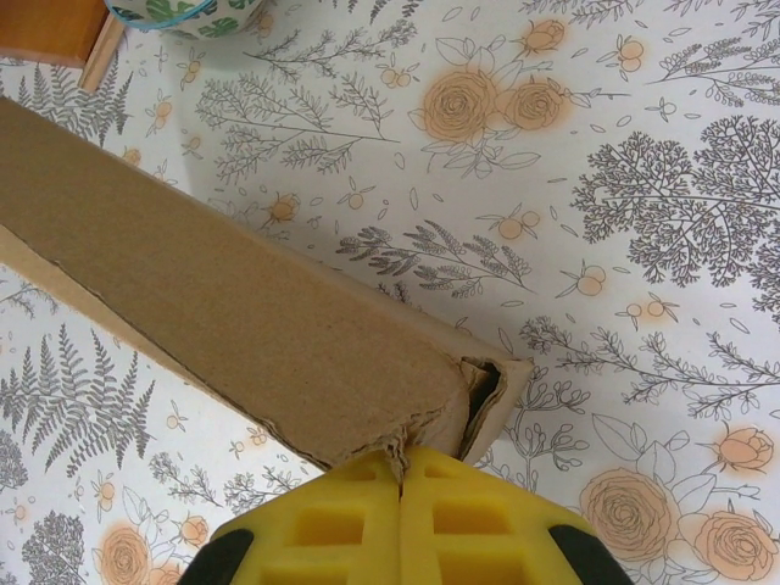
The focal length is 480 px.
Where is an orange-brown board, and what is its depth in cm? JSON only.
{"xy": [46, 31], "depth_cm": 36.6}
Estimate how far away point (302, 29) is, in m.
0.306
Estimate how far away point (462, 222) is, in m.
0.253
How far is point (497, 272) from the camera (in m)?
0.243
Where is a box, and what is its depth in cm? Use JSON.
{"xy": [339, 368], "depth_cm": 9.5}
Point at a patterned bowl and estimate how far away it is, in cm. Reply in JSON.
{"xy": [210, 18], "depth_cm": 27.6}
